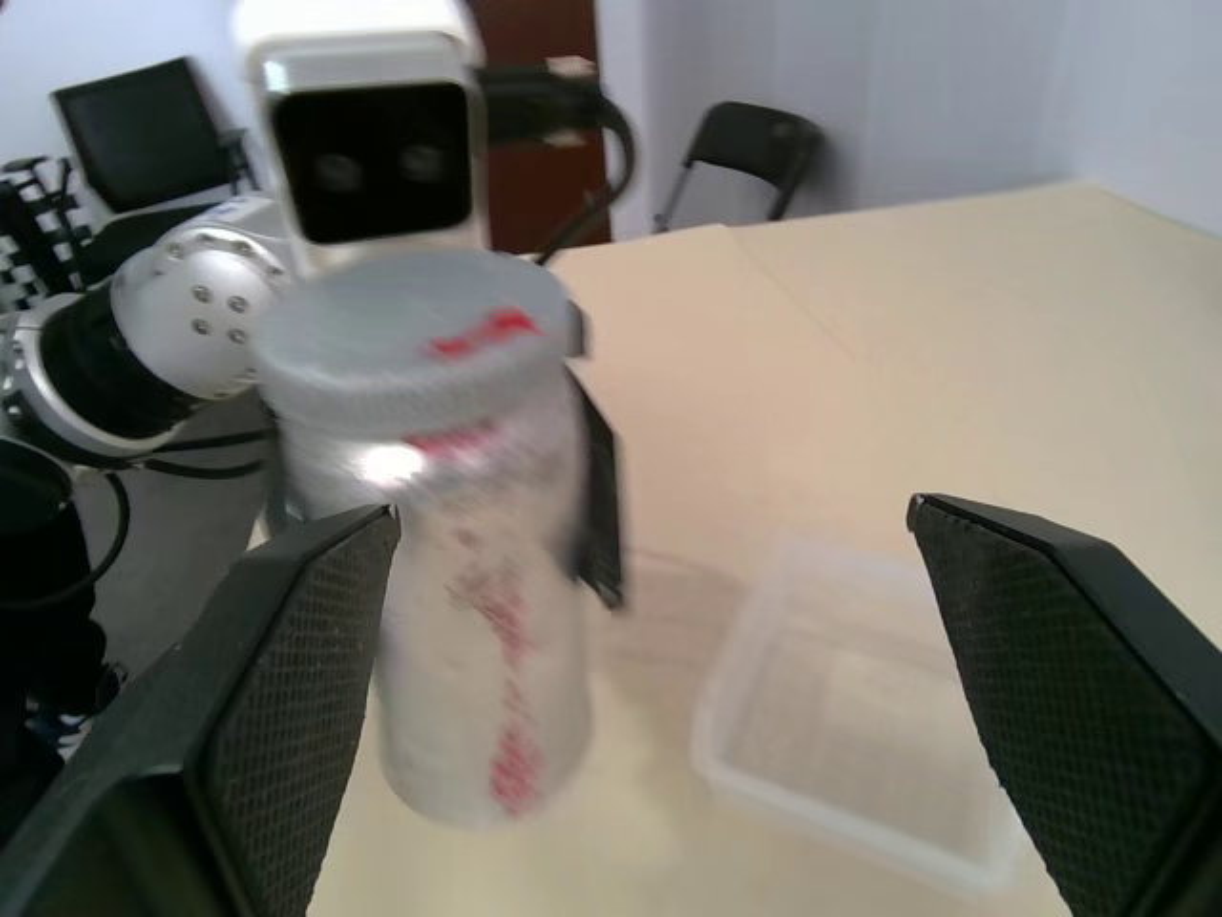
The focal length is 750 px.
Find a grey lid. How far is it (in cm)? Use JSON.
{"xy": [422, 342], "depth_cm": 10.9}
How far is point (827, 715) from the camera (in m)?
0.296
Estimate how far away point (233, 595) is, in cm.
6.9
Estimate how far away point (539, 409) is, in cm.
12.2
